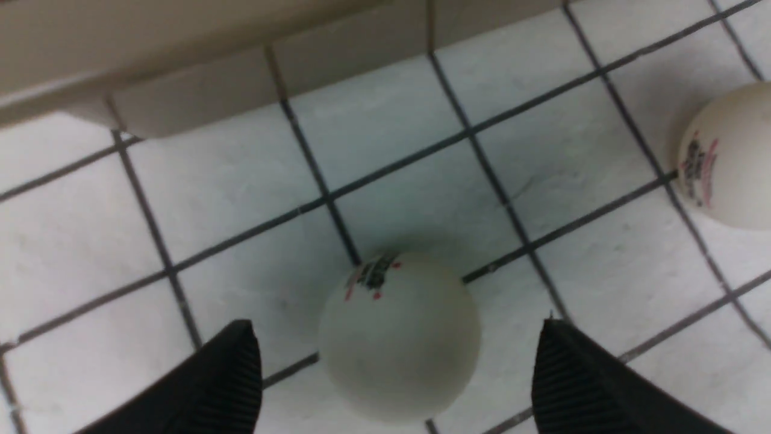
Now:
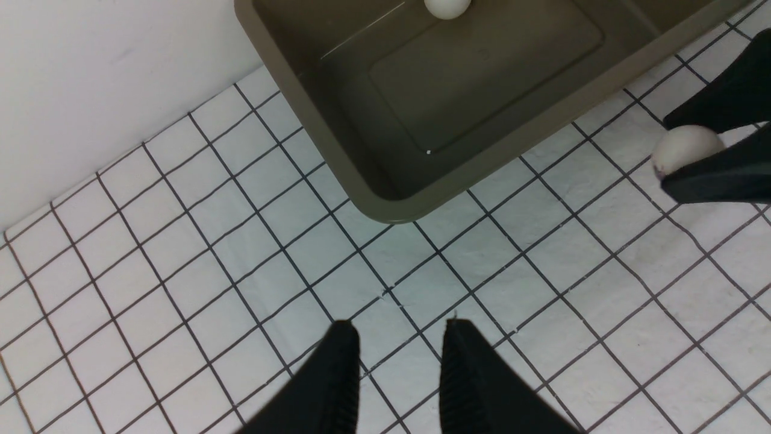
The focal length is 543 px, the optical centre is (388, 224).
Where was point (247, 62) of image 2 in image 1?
out of view
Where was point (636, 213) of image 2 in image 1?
[669, 278]
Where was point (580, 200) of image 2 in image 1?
[549, 215]
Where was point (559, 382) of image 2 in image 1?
out of view
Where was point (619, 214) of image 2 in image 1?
[631, 271]
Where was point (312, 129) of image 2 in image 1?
out of view
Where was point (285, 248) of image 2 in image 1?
out of view
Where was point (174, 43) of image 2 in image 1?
out of view
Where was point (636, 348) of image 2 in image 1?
out of view
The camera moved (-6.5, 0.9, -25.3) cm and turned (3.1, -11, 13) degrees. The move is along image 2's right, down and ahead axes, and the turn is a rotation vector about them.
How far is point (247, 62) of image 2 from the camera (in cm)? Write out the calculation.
Same point in image 1: out of view, so can't triangulate
Depth by eye ≈ 47.4 cm
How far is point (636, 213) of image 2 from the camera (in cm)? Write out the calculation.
Same point in image 1: (669, 278)
Lens distortion: small
With the camera's turn undone = (669, 278) rotated by (-3.1, 11, -13) degrees = (828, 230)
Parallax in x = 828 - 636 = 192 px
Pixels from centre = 828 - 388 = 440 px
Depth = (focal length · move right - pixels from centre · move ahead) / parallax = (543 · (-6.5) - 440 · (-25.3)) / 192 = (-3529.5 - (-11132)) / 192 = 7602.5 / 192 = 39.6 cm
